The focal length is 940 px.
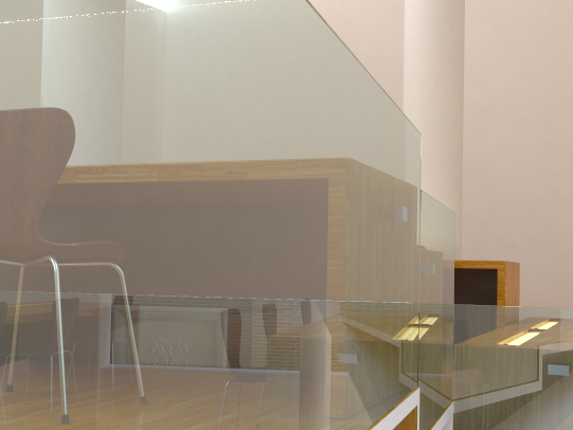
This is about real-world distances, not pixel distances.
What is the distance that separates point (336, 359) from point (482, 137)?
6911mm

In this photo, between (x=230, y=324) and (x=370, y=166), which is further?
(x=370, y=166)

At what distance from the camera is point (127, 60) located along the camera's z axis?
83 cm

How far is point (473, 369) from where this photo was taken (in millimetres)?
3868

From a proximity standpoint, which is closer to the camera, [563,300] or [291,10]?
[291,10]

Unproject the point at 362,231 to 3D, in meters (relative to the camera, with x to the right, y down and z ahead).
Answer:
(0.16, 0.03, 1.97)

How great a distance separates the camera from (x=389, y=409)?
91.8 inches

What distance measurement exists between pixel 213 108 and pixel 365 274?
1012 mm

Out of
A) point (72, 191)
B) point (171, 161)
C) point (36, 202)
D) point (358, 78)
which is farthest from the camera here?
point (358, 78)

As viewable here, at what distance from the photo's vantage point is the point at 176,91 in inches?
37.4

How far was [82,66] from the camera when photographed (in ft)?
2.46

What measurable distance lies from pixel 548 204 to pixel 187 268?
24.7ft

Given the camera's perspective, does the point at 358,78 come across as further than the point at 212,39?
Yes

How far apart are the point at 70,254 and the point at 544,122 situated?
7.88 metres

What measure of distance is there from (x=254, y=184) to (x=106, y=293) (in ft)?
1.48

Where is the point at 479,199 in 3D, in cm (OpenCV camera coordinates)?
(166, -13, 835)

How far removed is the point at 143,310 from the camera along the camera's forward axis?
0.87 metres

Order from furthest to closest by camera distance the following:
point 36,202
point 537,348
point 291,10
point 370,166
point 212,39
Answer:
point 537,348
point 370,166
point 291,10
point 212,39
point 36,202

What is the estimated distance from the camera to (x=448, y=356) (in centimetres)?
374

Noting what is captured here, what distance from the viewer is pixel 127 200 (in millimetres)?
835

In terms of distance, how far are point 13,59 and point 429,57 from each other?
20.8 feet

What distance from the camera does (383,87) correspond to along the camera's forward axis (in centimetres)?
870

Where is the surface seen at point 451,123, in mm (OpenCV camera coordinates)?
(1157, -645, 6782)
